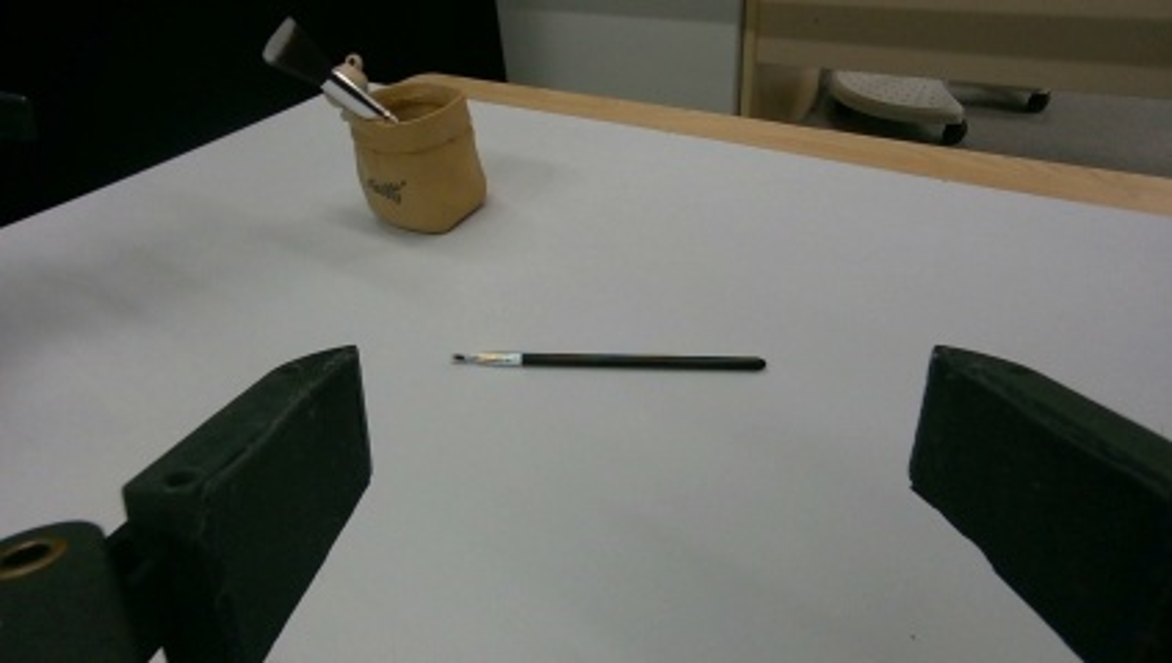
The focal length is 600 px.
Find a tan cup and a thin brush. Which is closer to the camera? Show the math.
Tan cup: pixel (421, 172), depth ≈ 37.0 cm
Thin brush: pixel (294, 53), depth ≈ 31.8 cm
Comparison: 31.8 < 37.0
Answer: thin brush
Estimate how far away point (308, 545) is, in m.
0.073
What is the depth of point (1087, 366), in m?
0.256
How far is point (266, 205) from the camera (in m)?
0.457
